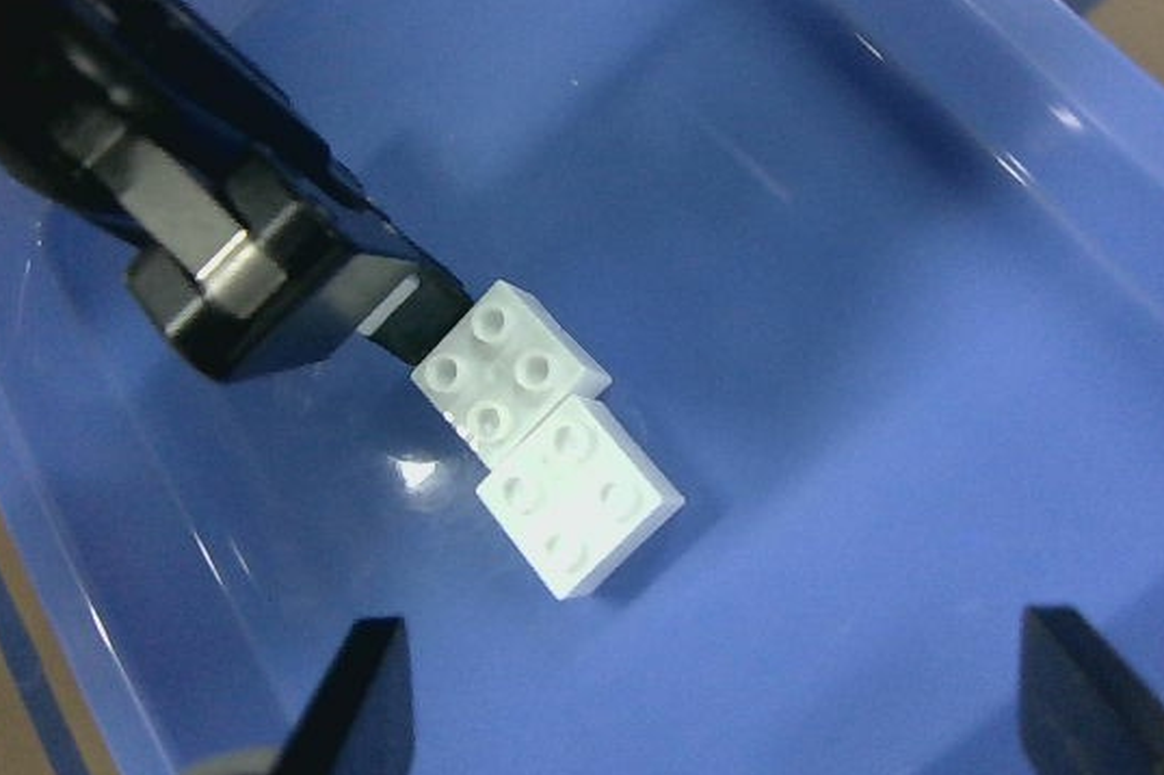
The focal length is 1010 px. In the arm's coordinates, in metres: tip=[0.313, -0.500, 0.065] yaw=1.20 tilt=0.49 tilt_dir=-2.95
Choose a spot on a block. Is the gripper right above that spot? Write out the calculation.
Block: pixel (574, 494)
Going straight down, the gripper lands at: (775, 618)
Gap right in the image ≈ -0.039 m
Gap up in the image ≈ 0.027 m
Image right, in the arm's axes = (cos(yaw), sin(yaw)) = (cos(1.20), sin(1.20)) = (0.362, 0.932)
Image up, in the arm's axes = (-sin(yaw), cos(yaw)) = (-0.932, 0.362)
Move = gap right × image right + gap up × image up = -0.039 × (0.362, 0.932) + 0.027 × (-0.932, 0.362) = (-0.039, -0.027) m
Target = tip + move = (0.313, -0.500) + (-0.039, -0.027) = (0.274, -0.527) m
Length of the move = √((-0.039)² + (-0.027)²) = 0.047 m
Lined up (within 0.02 m)? 0.047 ≥ 0.02, so no
